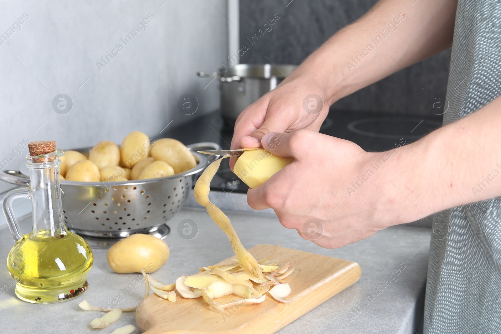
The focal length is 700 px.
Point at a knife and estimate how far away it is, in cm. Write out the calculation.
Pixel: (227, 151)
Edges: (199, 152), (262, 147)
Apparent size = sqrt((262 - 199)^2 + (152 - 147)^2) = 63 px
Real size: about 7.2 cm
Depth = focal length * real size / apparent size = 700 * 7.2 / 63 = 80.0 cm
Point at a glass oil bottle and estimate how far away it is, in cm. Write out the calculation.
Pixel: (49, 237)
Edges: (36, 142), (51, 302)
Apparent size = sqrt((51 - 36)^2 + (302 - 142)^2) = 161 px
Real size: about 17.3 cm
Depth = focal length * real size / apparent size = 700 * 17.3 / 161 = 75.2 cm
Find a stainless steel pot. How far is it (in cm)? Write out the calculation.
Pixel: (246, 85)
Edges: (221, 97), (296, 65)
Apparent size = sqrt((296 - 221)^2 + (97 - 65)^2) = 82 px
Real size: about 17.3 cm
Depth = focal length * real size / apparent size = 700 * 17.3 / 82 = 147.7 cm
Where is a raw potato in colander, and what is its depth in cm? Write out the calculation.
Pixel: (173, 154)
Edges: (153, 143), (195, 166)
Apparent size = sqrt((195 - 153)^2 + (166 - 143)^2) = 48 px
Real size: about 6.4 cm
Depth = focal length * real size / apparent size = 700 * 6.4 / 48 = 93.3 cm
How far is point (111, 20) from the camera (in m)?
1.196
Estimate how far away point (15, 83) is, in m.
0.979
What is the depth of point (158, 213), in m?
0.914
